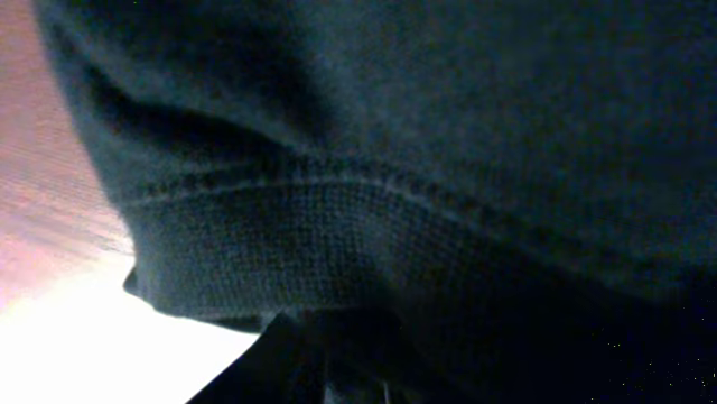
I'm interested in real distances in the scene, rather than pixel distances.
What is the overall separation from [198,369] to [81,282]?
76 mm

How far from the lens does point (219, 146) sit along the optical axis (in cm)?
9.4

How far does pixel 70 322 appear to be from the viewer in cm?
19.9

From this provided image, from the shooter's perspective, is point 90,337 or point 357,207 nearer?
point 357,207

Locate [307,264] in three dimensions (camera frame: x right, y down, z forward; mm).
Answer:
(-12, 16, 90)

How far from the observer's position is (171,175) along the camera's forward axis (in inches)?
3.73

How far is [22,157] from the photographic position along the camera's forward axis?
0.157 meters

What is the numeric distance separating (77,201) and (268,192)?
0.112 metres

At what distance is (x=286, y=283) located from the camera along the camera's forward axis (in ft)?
0.297

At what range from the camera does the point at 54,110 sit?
136mm

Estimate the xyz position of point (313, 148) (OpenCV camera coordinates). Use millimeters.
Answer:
(-11, -13, 94)

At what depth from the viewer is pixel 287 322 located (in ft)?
0.236

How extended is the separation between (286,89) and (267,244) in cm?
4.0

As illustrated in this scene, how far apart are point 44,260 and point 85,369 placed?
7.6 cm

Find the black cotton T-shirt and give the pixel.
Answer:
(448, 135)

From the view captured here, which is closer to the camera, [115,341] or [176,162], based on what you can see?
[176,162]

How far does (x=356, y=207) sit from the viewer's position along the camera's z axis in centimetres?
9.2

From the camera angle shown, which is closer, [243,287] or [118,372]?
[243,287]
